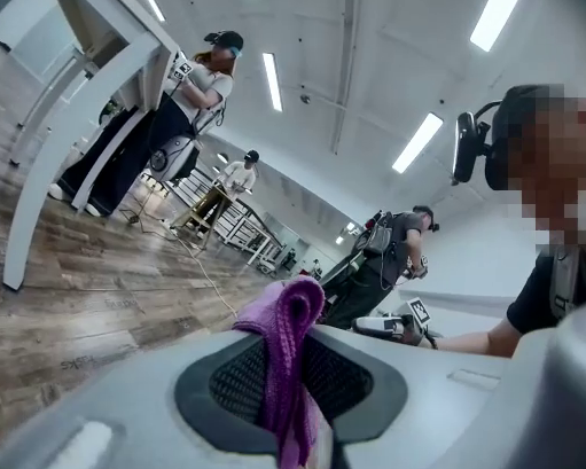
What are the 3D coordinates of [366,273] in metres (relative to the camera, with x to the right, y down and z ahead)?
(0.501, 0.262, 1.119)

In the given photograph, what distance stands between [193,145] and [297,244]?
4.342 meters

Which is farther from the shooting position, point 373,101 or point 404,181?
point 404,181

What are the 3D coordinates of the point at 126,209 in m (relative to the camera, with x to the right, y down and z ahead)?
(-1.473, -0.241, 1.162)

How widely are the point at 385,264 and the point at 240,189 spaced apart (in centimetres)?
220.6

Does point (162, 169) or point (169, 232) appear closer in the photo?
point (162, 169)

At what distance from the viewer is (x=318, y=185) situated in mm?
4019

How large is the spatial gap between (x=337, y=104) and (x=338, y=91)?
1.729ft

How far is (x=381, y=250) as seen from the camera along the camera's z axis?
44.78 inches

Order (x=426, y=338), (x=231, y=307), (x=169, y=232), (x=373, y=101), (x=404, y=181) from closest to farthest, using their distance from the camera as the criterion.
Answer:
(x=426, y=338) < (x=231, y=307) < (x=169, y=232) < (x=373, y=101) < (x=404, y=181)

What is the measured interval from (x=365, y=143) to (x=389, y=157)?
1.857 ft

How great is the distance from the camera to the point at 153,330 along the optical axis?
0.507m

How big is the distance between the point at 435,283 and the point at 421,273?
163.9 cm

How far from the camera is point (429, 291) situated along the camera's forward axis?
219.9 centimetres

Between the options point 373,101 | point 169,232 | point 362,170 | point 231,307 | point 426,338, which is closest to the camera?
point 426,338

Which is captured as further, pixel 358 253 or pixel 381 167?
pixel 381 167

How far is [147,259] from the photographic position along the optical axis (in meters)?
0.881

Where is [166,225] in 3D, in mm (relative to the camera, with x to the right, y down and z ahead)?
(-1384, -112, 1639)

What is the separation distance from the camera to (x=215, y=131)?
4.831 meters

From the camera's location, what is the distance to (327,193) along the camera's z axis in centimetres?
394.2

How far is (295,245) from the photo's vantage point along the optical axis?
5.216 meters

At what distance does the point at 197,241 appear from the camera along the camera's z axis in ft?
7.023

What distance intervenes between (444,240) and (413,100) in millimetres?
2339
